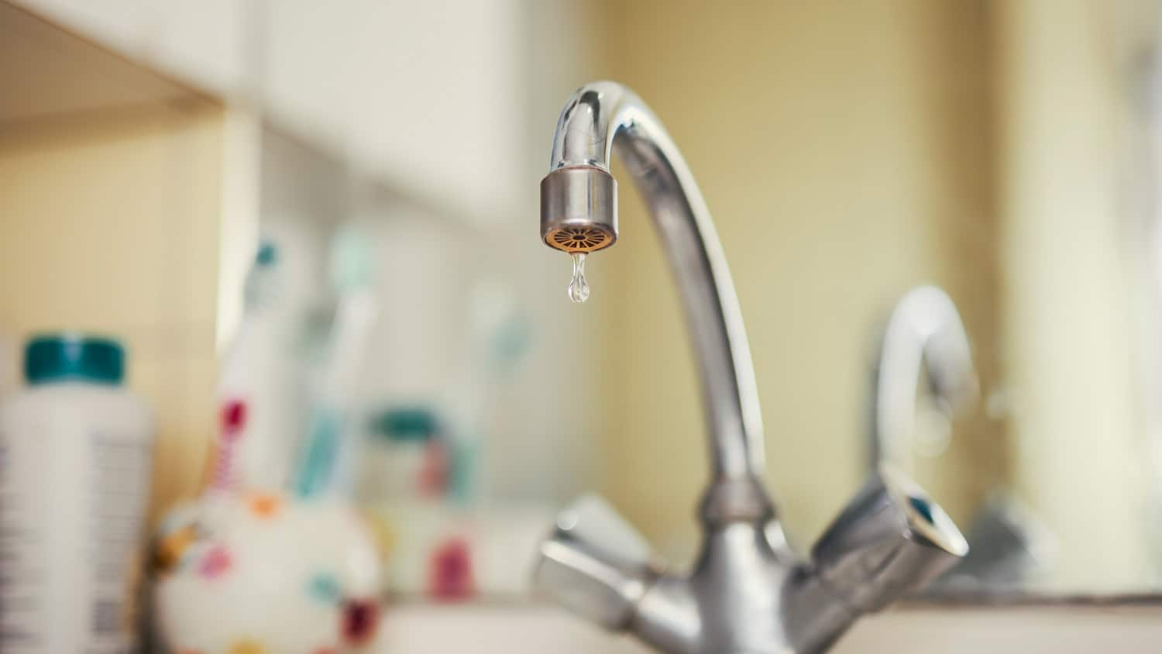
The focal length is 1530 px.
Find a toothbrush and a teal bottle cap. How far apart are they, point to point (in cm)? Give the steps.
Toothbrush: at (338, 372), depth ≈ 69.2 cm
Teal bottle cap: at (73, 359), depth ≈ 59.1 cm
Difference in the image plane ≈ 8.7 cm
Depth difference = 69.2 − 59.1 = 10.1 cm
Total distance = √(difference in the image plane² + depth difference²) = √(8.7² + 10.1²) = 13.3 cm
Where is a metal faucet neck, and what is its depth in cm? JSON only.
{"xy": [685, 252], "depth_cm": 54.3}
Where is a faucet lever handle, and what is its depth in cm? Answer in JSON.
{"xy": [887, 542], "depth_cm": 50.8}
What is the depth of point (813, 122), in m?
0.70
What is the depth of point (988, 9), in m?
0.68
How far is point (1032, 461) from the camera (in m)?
0.65
